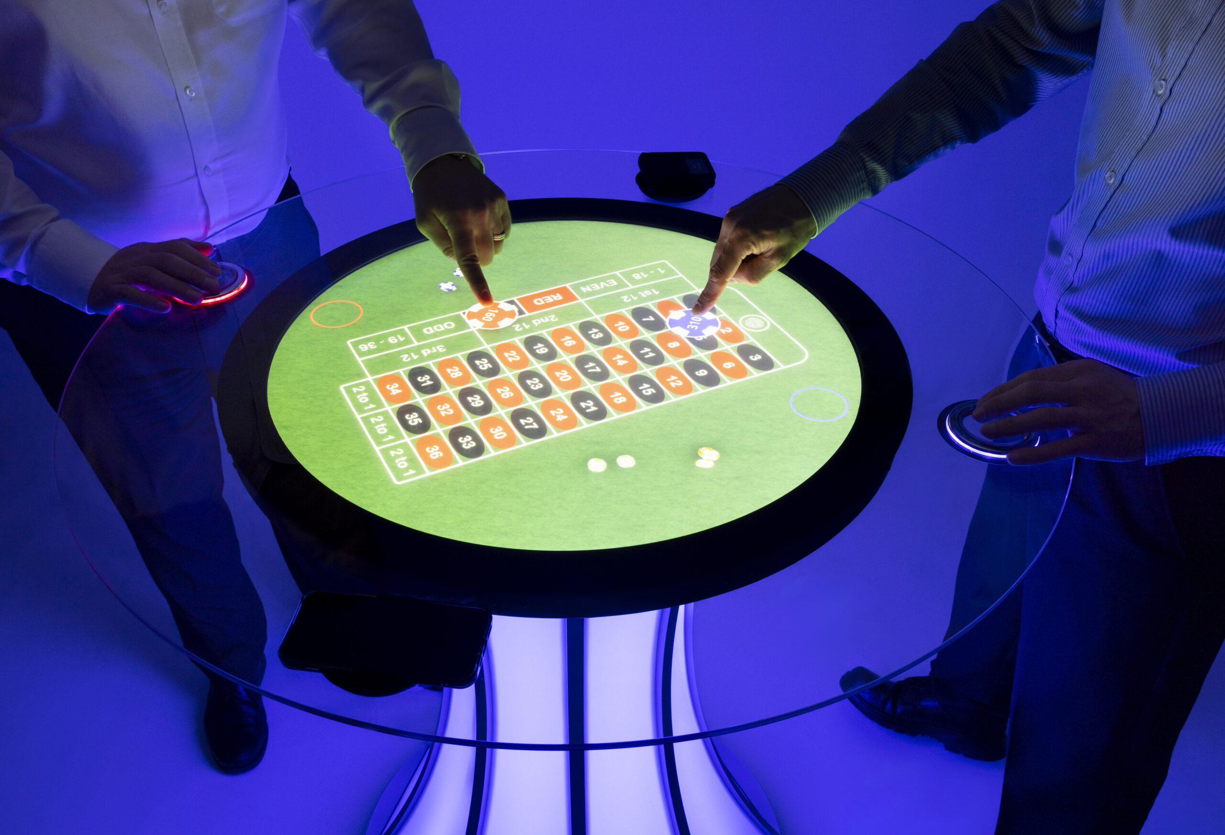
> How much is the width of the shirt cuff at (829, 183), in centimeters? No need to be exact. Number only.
9
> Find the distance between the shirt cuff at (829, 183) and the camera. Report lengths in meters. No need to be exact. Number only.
1.31
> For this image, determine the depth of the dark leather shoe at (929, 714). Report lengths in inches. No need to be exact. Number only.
62
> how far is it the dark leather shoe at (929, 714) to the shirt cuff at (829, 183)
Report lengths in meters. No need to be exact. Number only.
0.79
